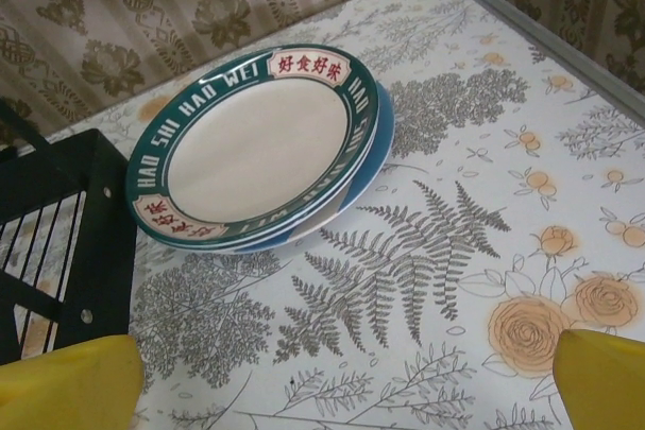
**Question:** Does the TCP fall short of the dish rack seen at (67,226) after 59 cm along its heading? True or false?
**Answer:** false

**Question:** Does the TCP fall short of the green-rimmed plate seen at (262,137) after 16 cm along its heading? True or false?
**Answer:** true

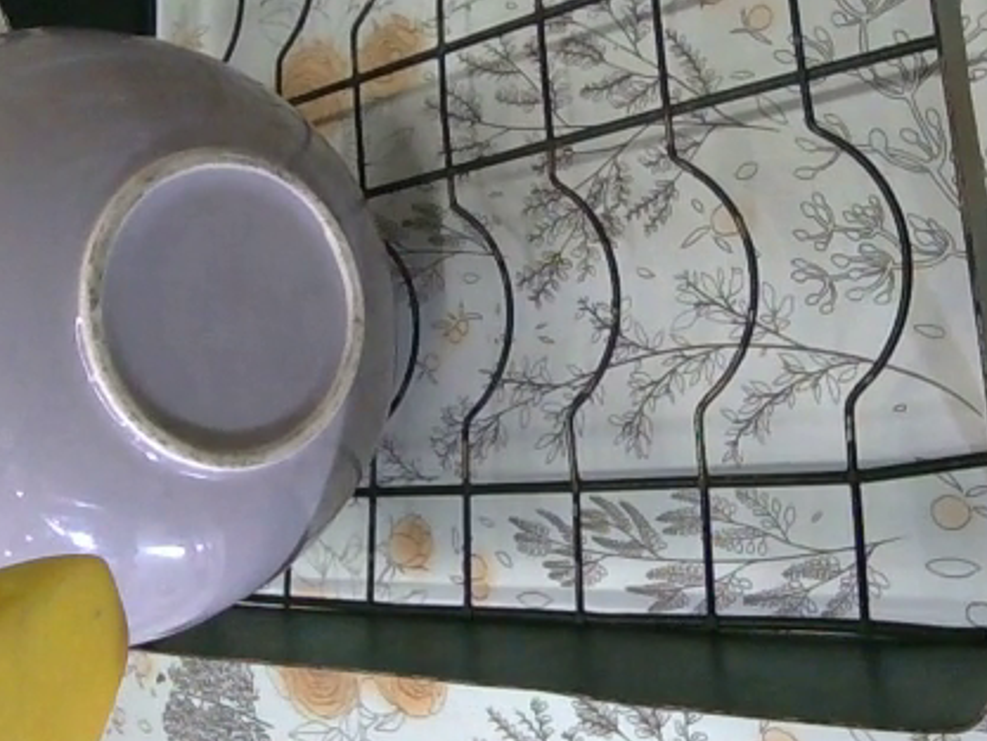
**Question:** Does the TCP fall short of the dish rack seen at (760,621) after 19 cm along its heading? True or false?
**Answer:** false

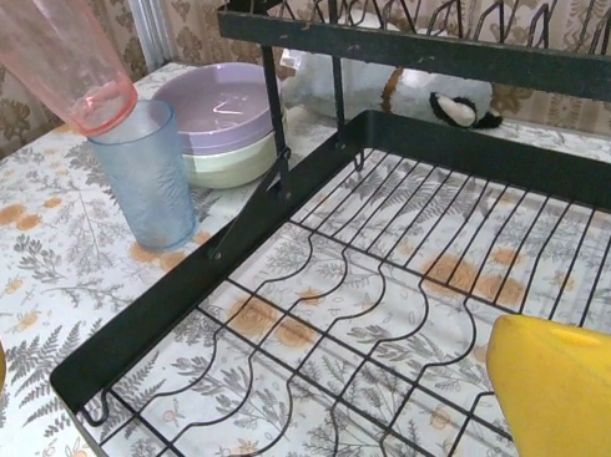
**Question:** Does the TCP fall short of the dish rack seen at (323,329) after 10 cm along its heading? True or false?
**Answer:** true

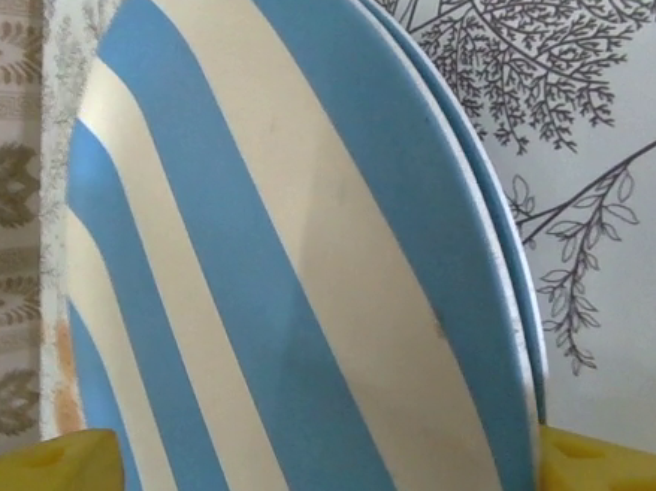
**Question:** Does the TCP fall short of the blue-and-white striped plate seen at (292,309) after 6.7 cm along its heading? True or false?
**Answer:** false

